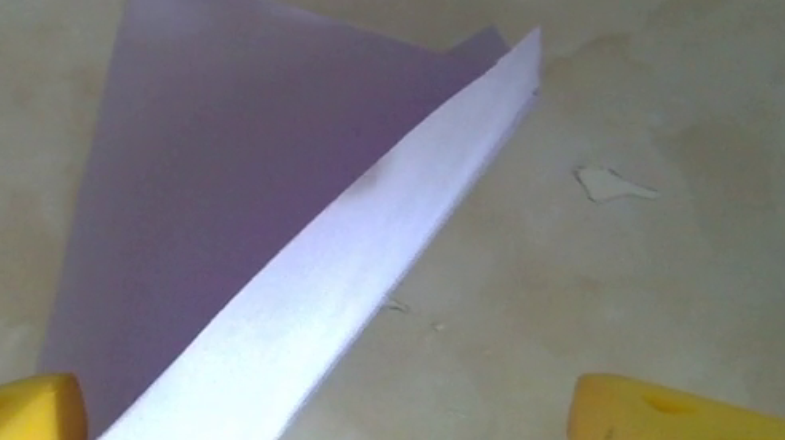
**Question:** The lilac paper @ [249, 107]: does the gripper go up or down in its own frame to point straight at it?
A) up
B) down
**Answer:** A

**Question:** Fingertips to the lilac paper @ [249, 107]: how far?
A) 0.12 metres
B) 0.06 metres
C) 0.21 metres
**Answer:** B

